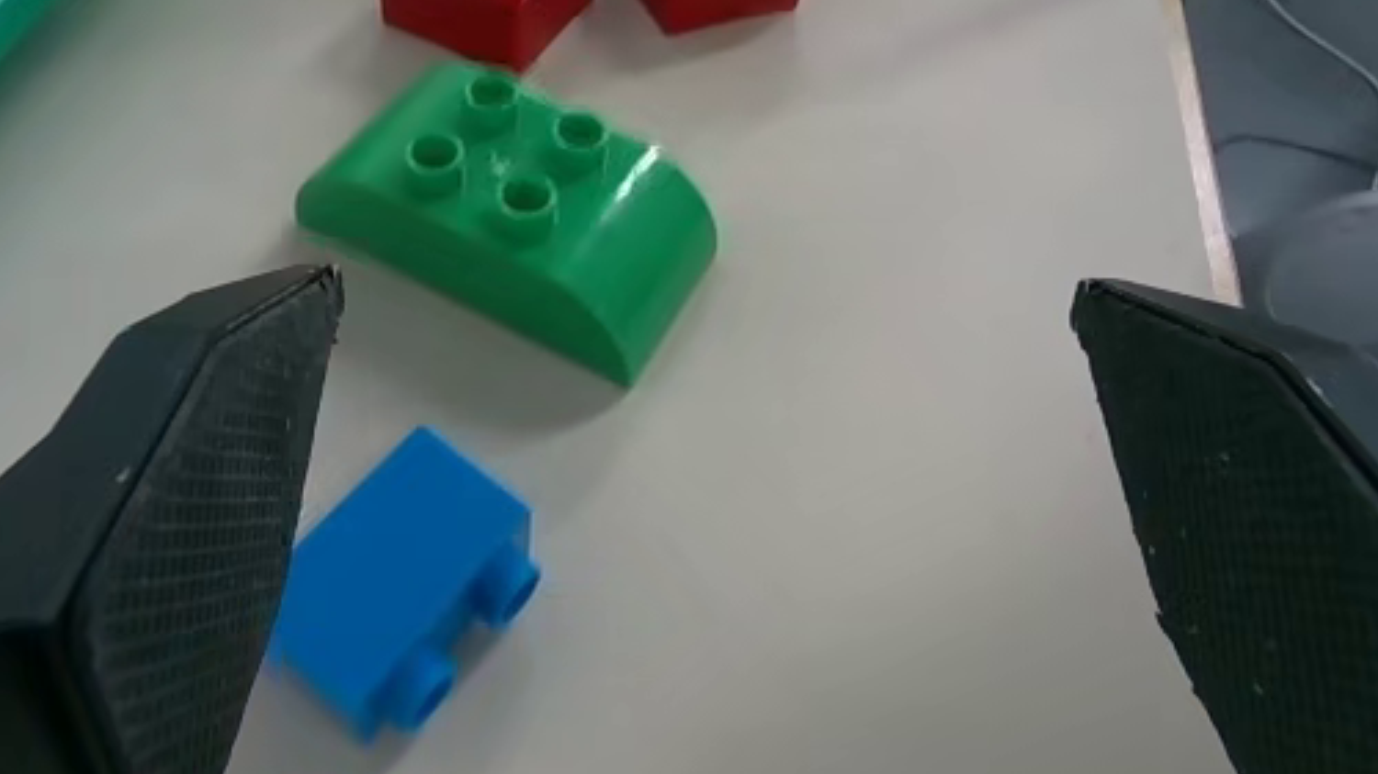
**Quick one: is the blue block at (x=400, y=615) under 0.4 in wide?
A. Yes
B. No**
B.

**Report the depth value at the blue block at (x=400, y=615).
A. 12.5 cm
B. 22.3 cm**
A.

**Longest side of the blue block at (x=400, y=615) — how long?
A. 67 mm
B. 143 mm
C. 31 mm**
C.

